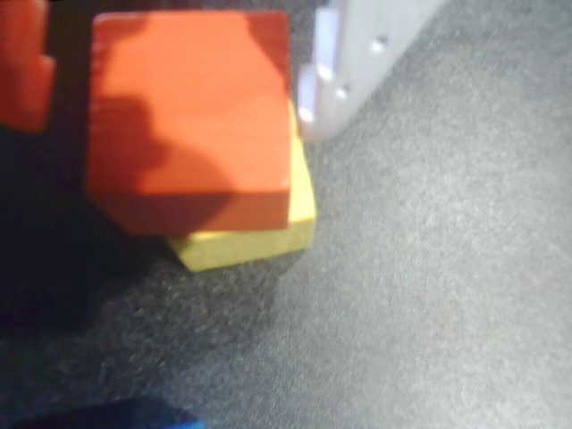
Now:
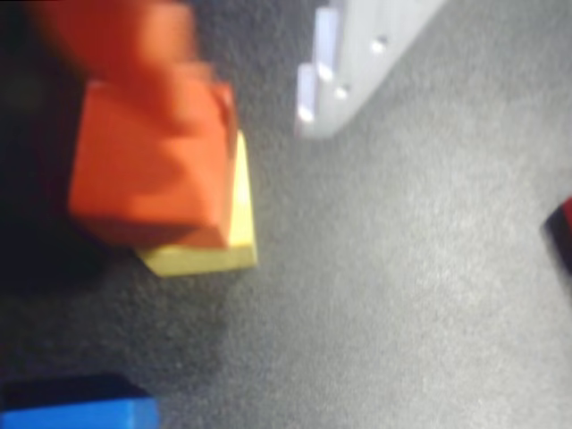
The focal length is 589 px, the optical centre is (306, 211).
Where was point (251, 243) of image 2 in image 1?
[313, 218]
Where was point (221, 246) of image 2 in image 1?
[278, 223]
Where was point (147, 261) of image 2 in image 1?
[181, 254]
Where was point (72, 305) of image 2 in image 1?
[88, 316]
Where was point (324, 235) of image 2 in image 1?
[386, 204]
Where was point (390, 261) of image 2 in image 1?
[466, 228]
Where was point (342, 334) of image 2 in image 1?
[421, 320]
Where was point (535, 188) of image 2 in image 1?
out of view
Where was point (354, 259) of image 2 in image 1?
[424, 230]
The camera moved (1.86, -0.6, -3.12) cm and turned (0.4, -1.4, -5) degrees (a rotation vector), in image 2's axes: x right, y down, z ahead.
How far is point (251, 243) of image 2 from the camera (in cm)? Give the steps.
In image 1: (313, 218)
Lens distortion: small
Corrected for the turn = (313, 218) rotated by (-0.4, 1.4, 5) degrees = (327, 223)
Disparity in x = 327 − 251 = 76 px
Pixels from centre = 327 − 306 = 21 px
Depth = (focal length × move right − pixels from centre × move ahead) / disparity = (589 × 1.86 − 21 × (-3.12)) / 76 = (1095.54 − (-65.52)) / 76 = 1161.06 / 76 = 15.3 cm
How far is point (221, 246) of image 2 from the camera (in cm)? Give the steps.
In image 1: (278, 223)
Lens distortion: small
Corrected for the turn = (278, 223) rotated by (-0.4, 1.4, 5) degrees = (291, 225)
Disparity in x = 291 − 221 = 70 px
Pixels from centre = 291 − 306 = -15 px
Depth = (focal length × move right − pixels from centre × move ahead) / disparity = (589 × 1.86 − (-15) × (-3.12)) / 70 = (1095.54 − 46.8) / 70 = 1048.74 / 70 = 15.0 cm
